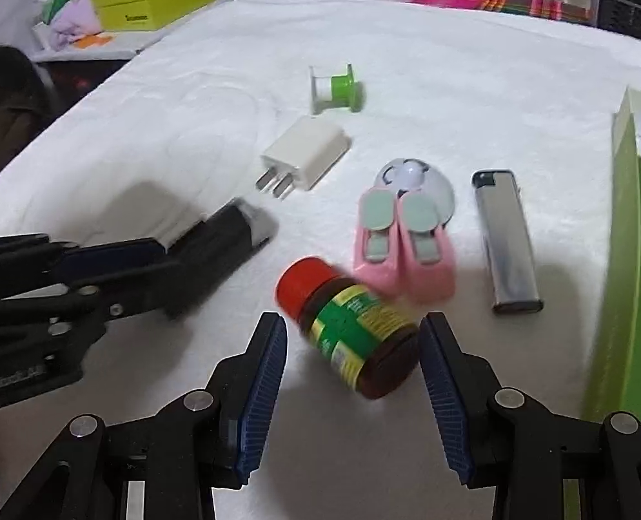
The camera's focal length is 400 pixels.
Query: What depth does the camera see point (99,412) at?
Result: Somewhere near 156 millimetres.
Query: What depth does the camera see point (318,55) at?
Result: Somewhere near 315 millimetres.
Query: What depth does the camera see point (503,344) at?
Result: Somewhere near 144 millimetres.
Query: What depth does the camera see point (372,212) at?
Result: Somewhere near 171 millimetres.
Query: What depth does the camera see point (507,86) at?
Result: Somewhere near 244 millimetres.
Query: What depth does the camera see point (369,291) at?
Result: Somewhere near 142 millimetres.
